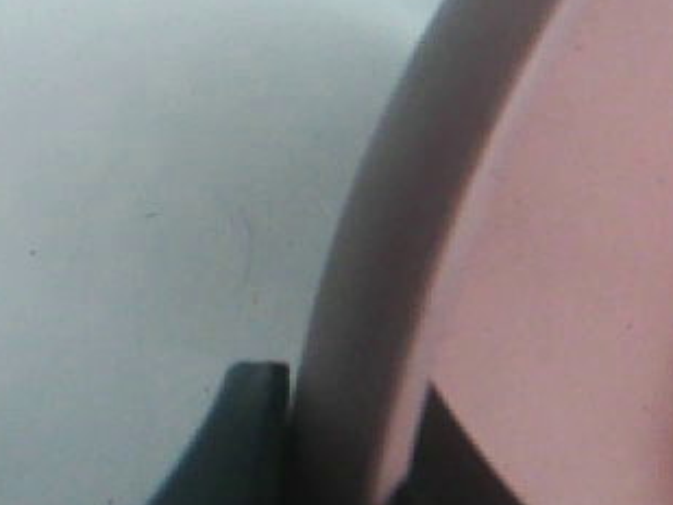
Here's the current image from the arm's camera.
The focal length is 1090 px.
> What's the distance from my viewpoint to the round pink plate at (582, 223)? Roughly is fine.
15cm
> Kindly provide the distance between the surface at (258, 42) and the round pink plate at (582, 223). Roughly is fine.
16cm
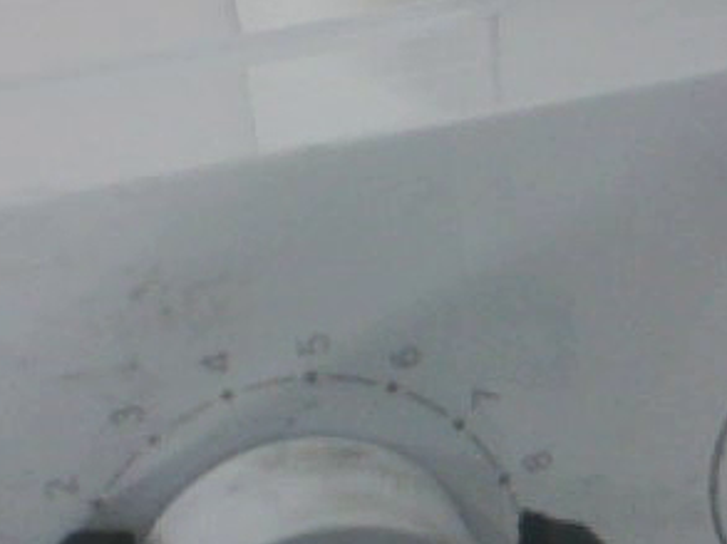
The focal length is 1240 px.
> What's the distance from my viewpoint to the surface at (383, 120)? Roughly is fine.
12cm
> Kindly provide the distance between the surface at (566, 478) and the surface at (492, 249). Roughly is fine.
3cm
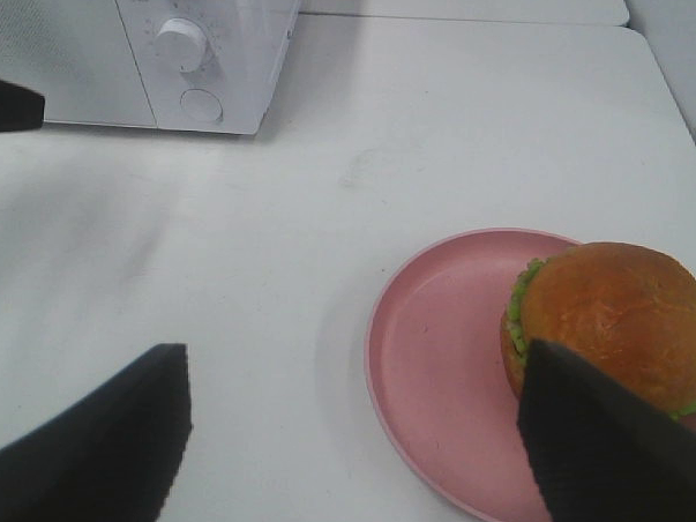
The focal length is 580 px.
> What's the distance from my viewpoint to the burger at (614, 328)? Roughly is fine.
29cm
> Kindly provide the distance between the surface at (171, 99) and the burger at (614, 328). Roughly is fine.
39cm
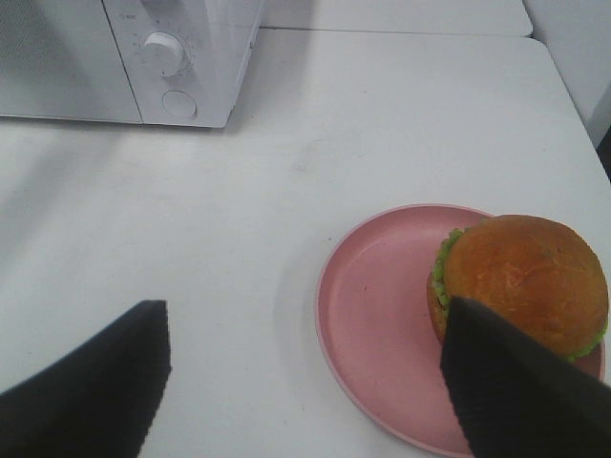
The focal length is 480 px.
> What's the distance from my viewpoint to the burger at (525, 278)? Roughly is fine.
29cm
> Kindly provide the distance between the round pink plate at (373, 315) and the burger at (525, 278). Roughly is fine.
13cm
